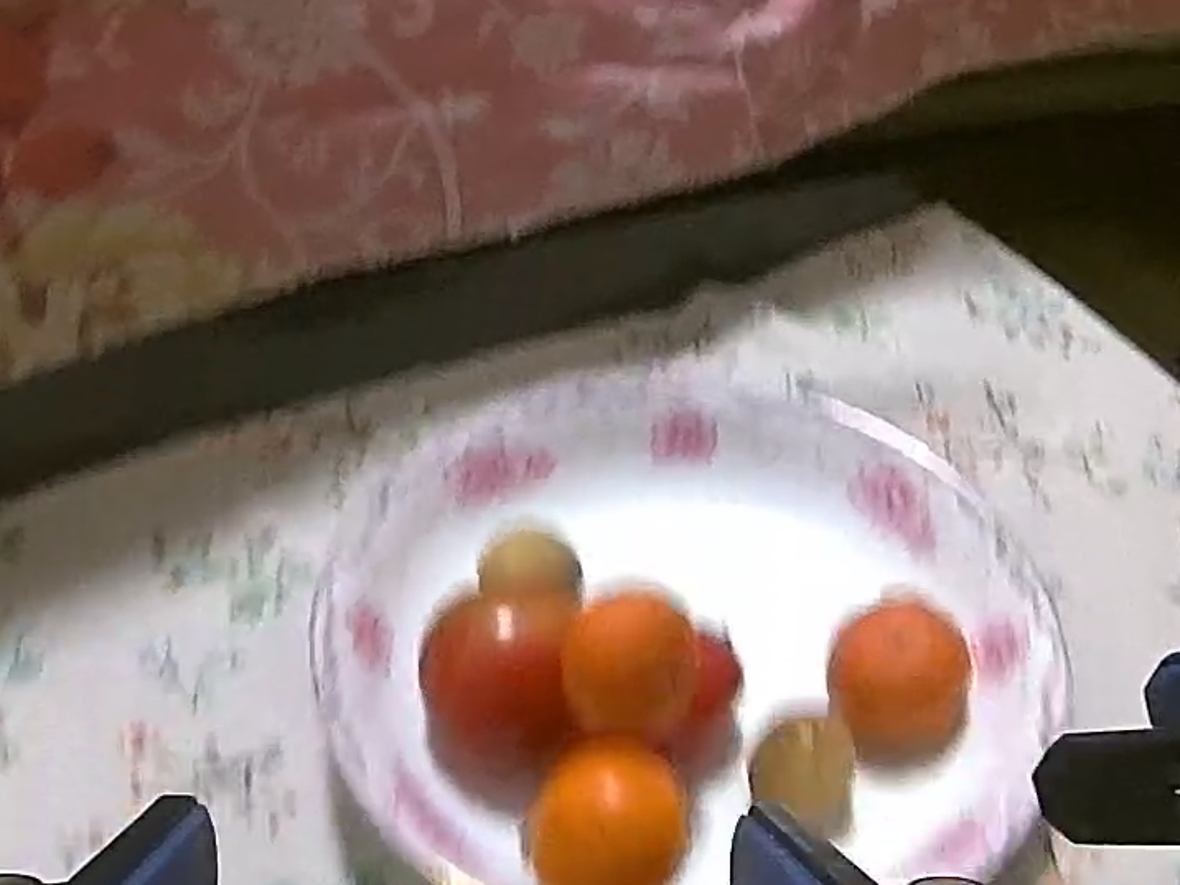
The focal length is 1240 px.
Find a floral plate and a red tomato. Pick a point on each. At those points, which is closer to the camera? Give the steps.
Floral plate: pixel (773, 510), depth ≈ 33.6 cm
Red tomato: pixel (488, 651), depth ≈ 26.7 cm
Compare the depths: 26.7 < 33.6
Answer: red tomato
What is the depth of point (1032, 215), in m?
0.482
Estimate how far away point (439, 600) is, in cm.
31.5
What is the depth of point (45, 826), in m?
0.280
